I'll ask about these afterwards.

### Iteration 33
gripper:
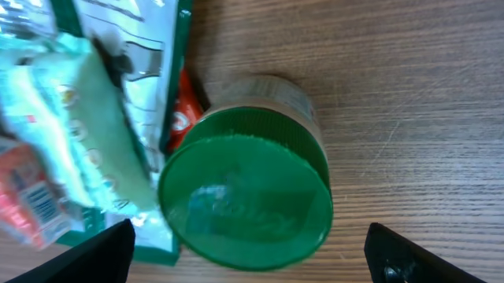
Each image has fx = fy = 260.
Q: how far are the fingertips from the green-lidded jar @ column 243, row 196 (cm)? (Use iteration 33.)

1.6


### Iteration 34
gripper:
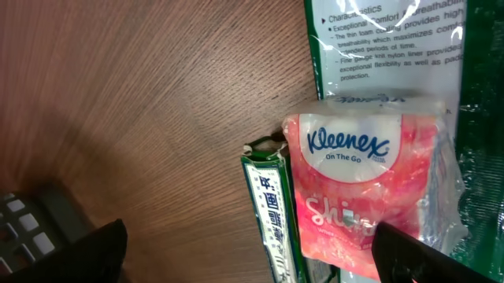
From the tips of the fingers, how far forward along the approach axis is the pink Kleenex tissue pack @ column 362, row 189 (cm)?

0.6

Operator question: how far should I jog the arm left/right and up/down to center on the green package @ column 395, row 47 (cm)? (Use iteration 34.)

5.3 right; 6.4 up

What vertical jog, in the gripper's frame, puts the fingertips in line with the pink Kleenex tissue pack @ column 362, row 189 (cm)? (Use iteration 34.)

1.7 up

